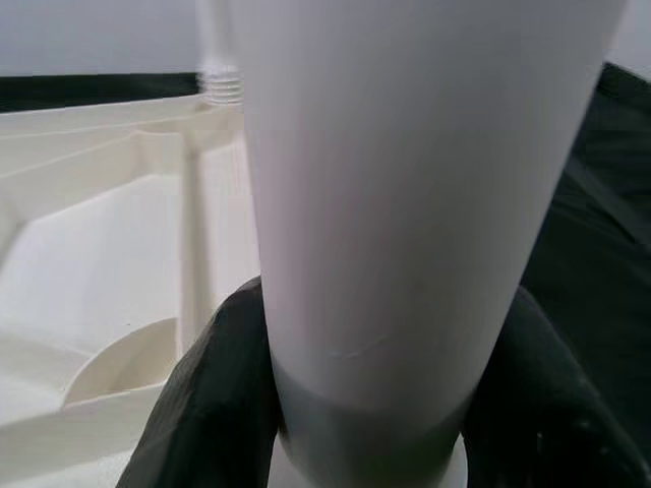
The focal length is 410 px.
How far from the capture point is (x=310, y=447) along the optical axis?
0.065 metres

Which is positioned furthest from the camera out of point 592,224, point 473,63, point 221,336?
point 592,224

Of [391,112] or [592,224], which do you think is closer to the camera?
[391,112]

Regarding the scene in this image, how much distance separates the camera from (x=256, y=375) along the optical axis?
0.060m

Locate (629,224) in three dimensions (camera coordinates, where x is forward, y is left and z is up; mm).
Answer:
(376, -279, 14)

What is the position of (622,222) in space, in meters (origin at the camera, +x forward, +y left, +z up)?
(0.378, -0.274, 0.016)

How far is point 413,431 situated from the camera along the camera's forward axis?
0.060 m

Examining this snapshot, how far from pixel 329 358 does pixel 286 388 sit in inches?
0.48

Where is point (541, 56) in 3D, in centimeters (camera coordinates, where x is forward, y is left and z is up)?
(4.3, -2.3, 1.9)

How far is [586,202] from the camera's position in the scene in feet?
1.341

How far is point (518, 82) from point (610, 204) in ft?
1.460

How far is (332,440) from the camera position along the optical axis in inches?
2.46

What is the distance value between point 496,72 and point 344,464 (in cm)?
5.9

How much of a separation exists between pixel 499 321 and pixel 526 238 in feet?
0.040

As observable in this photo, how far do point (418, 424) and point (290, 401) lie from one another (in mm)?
19

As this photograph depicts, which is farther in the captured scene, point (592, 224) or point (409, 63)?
point (592, 224)

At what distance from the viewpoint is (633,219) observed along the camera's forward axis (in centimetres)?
38.3

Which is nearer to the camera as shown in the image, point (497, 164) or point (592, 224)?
point (497, 164)

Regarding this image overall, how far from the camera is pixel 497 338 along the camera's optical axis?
0.061m

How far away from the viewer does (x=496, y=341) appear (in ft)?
0.199

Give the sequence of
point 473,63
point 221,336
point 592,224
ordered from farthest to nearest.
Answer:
point 592,224 > point 221,336 > point 473,63

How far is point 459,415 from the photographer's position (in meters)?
0.063
